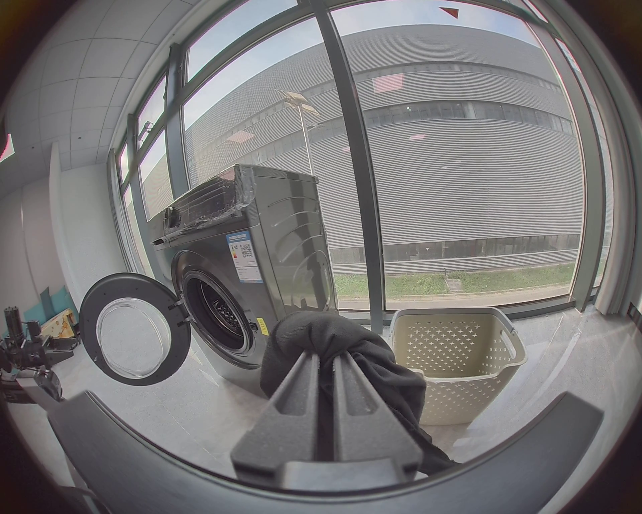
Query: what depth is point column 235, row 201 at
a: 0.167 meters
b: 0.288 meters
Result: b
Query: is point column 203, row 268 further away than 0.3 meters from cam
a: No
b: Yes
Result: b
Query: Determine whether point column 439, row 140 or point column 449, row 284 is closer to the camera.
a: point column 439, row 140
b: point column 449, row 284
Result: a
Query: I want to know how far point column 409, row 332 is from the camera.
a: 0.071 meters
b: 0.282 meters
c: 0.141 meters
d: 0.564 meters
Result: d
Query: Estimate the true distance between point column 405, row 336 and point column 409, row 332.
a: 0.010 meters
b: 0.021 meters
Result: b
